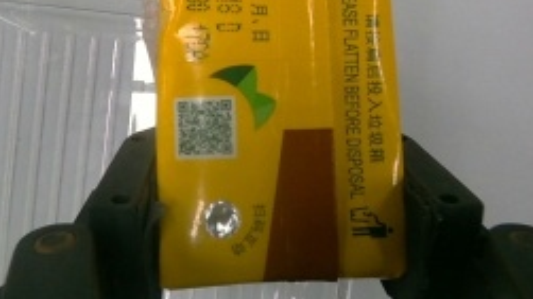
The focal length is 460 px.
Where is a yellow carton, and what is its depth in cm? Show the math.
Position in the image: (279, 134)
Edges: (159, 100), (397, 90)
Size in pixels = sqrt((397 - 159)**2 + (100 - 90)**2) = 238 px
True size ~ 4.3 cm
Depth = focal length * true size / size in pixels = 460 * 4.3 / 238 = 8.3 cm
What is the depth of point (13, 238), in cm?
19.2
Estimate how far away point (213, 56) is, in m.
0.080
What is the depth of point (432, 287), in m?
0.076
